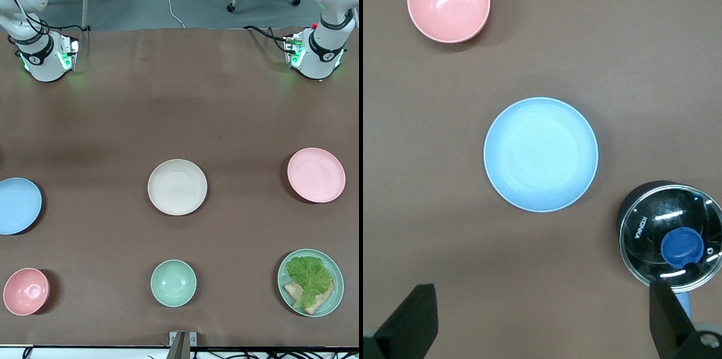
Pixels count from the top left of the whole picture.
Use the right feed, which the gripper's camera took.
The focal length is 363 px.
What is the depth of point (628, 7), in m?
0.626
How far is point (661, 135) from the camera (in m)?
0.639
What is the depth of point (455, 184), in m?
0.656
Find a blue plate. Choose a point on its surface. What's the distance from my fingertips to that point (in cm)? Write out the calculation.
Where the fingertips would meet: at (543, 289), depth ≈ 16.4 cm
Blue plate: at (541, 154), depth ≈ 64.6 cm
Ahead = object depth − fingertip depth = 64.6 − 16.4 = 48.2 cm
Right of the fingertips ≈ -3.6 cm
Down from the fingertips ≈ -6.5 cm
Straight-line distance = √(ahead² + right² + down²) = √(48.2² + (-3.6)² + (-6.5)²) = 48.8 cm
